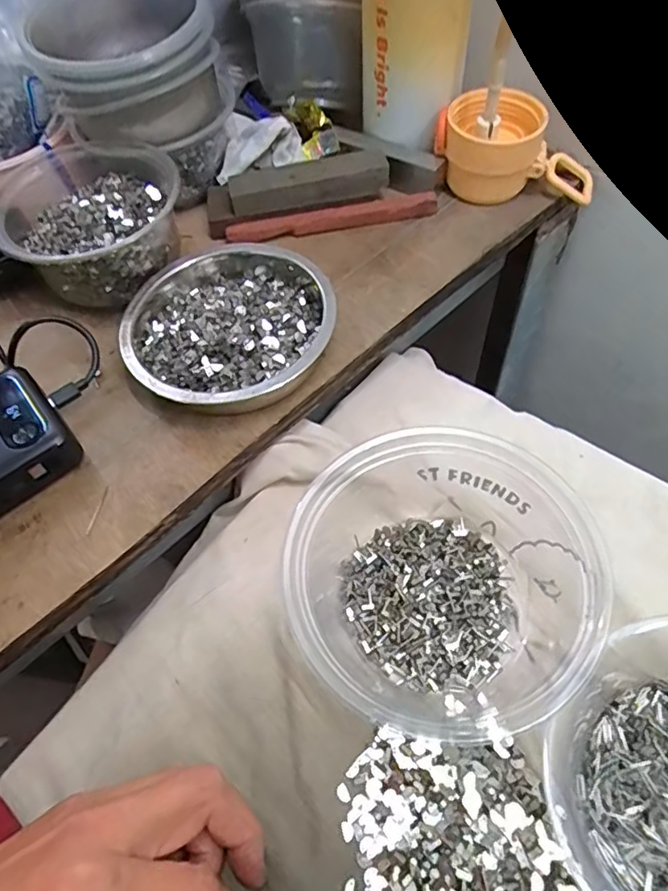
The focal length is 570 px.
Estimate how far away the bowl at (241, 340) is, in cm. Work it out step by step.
Edges: (118, 329), (334, 329)
Physical size ~ 12.9 cm
Size in the image = 334 - 118 = 216 px
Depth = focal length * physical size / size in the image = 570 * 12.9 / 216 = 34.0 cm
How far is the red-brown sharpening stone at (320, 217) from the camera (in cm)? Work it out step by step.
Edges: (225, 235), (437, 201)
Physical size ~ 15.0 cm
Size in the image = sqrt((437 - 225)**2 + (235 - 201)**2) = 215 px
Depth = focal length * physical size / size in the image = 570 * 15.0 / 215 = 39.8 cm
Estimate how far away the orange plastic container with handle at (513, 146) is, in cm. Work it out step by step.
Edges: (446, 180), (593, 180)
Physical size ~ 10.1 cm
Size in the image = 593 - 446 = 147 px
Depth = focal length * physical size / size in the image = 570 * 10.1 / 147 = 39.2 cm
